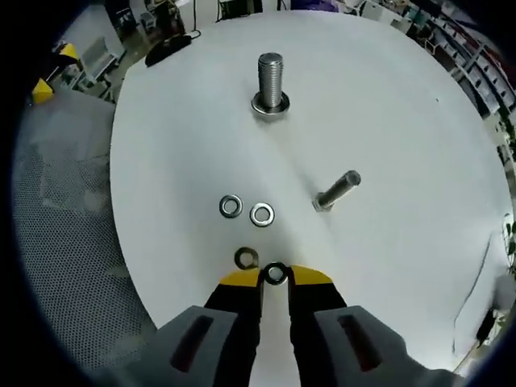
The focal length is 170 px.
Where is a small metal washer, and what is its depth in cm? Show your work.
Position in the image: (262, 205)
Edge pixels: (253, 223), (270, 206)
Span in pixels = sqrt((270 - 253)**2 + (223 - 206)**2) = 24 px
Actual span ~ 1.8 cm
Distance from the camera = focal length * actual span / span in pixels = 170 * 1.8 / 24 = 12.8 cm
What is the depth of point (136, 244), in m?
0.129
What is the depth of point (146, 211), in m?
0.138
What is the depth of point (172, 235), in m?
0.132
